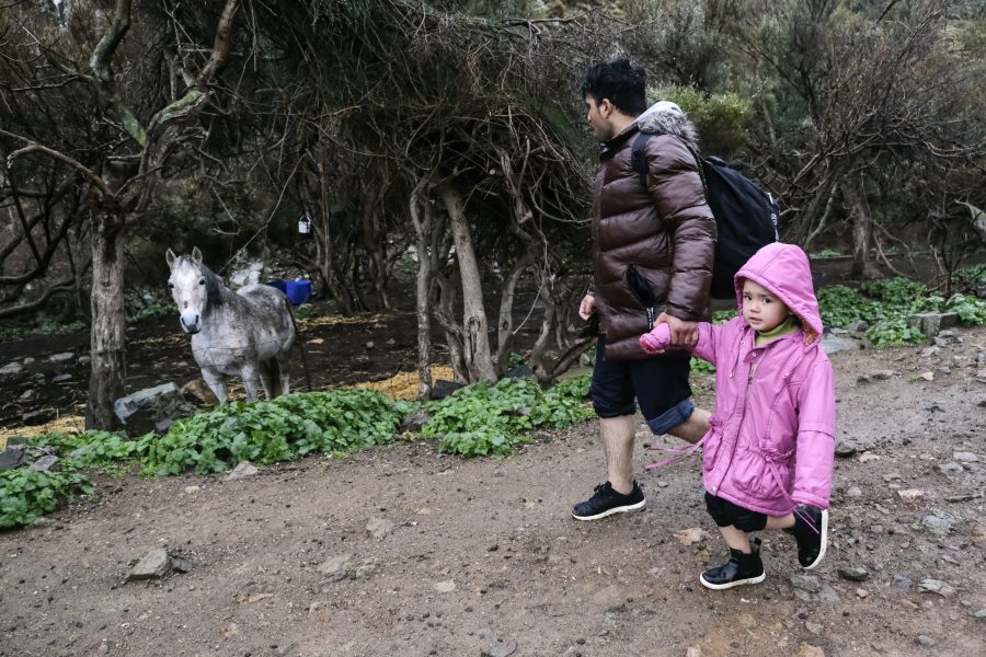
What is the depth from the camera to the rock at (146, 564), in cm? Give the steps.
Opposite edges: (128, 581), (167, 549)
True size across the line of sight: about 24.6 cm
Size in the image = sqrt((167 - 128)^2 + (581 - 549)^2) = 50 px
Focal length: about 640 px
Distance = focal length * true size / size in the image = 640 * 24.6 / 50 = 314.9 cm
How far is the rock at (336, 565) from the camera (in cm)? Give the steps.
Opposite edges: (318, 566), (351, 566)
True size across the line of sight: about 15.8 cm
Size in the image = 351 - 318 = 33 px
Distance = focal length * true size / size in the image = 640 * 15.8 / 33 = 306.4 cm
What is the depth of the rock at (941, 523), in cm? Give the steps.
Opposite edges: (922, 522), (955, 522)
True size across the line of sight: about 15.3 cm
Size in the image = 955 - 922 = 33 px
Distance = focal length * true size / size in the image = 640 * 15.3 / 33 = 296.7 cm
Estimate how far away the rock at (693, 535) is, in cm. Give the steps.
Opposite edges: (675, 538), (708, 532)
True size across the line of sight: about 15.3 cm
Size in the image = sqrt((708 - 675)^2 + (538 - 532)^2) = 34 px
Distance = focal length * true size / size in the image = 640 * 15.3 / 34 = 288.0 cm
